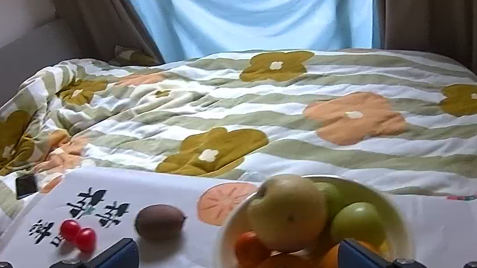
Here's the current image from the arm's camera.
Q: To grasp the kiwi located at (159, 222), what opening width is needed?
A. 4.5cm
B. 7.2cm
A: A. 4.5cm
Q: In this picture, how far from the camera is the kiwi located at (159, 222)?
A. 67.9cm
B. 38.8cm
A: B. 38.8cm
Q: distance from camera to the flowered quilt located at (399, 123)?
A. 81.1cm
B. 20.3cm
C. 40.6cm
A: A. 81.1cm
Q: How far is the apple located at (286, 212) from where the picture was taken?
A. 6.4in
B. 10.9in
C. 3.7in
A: B. 10.9in
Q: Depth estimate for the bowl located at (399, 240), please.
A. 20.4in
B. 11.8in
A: B. 11.8in
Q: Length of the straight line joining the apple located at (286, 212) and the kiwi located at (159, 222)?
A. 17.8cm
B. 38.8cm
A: A. 17.8cm
